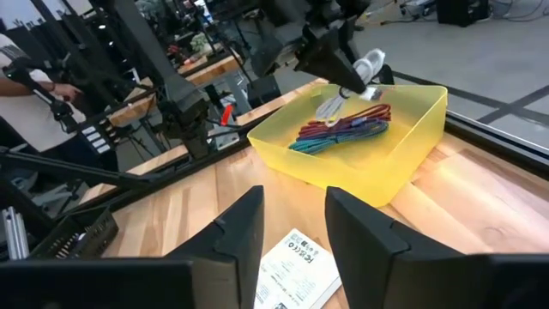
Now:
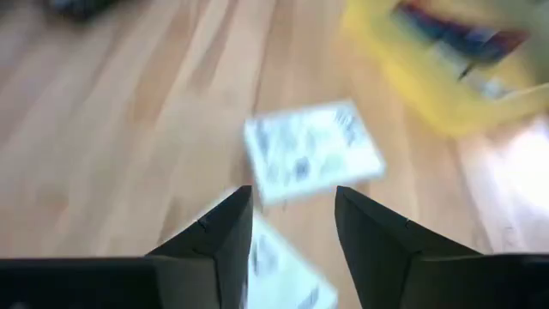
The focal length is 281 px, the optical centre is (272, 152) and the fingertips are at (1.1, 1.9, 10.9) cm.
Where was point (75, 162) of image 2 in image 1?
out of view
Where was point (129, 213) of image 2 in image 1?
out of view
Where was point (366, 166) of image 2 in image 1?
[331, 272]
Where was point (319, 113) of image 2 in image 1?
[277, 251]
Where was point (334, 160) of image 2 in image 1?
[303, 285]
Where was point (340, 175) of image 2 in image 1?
[312, 297]
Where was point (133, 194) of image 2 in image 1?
out of view
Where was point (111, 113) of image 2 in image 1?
out of view
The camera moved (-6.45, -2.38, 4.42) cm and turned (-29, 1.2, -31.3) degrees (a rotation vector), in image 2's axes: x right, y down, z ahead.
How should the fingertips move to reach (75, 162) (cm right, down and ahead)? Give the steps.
Same point in image 1: out of view, so can't triangulate
Depth by eye ≈ 26.0 cm
Right of the camera ≈ -18.5 cm
Down from the camera ≈ 0.9 cm
From the fingertips = (right, down, depth) - fingertips = (-18.5, 0.9, 26.0) - (1.1, 1.9, 10.9) = (-19.6, -1.0, 15.1) cm
Between the fingers? no
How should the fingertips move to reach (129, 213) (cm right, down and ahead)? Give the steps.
Same point in image 1: out of view, so can't triangulate
Depth by eye ≈ 23.7 cm
Right of the camera = (x - centre x) · depth / focal length = (129 - 272) · 23.7 / 281 = -12.1 cm
Down from the camera = (y - centre y) · depth / focal length = (213 - 152) · 23.7 / 281 = 5.1 cm
From the fingertips = (right, down, depth) - fingertips = (-12.1, 5.1, 23.7) - (1.1, 1.9, 10.9) = (-13.2, 3.2, 12.8) cm
Between the fingers? no
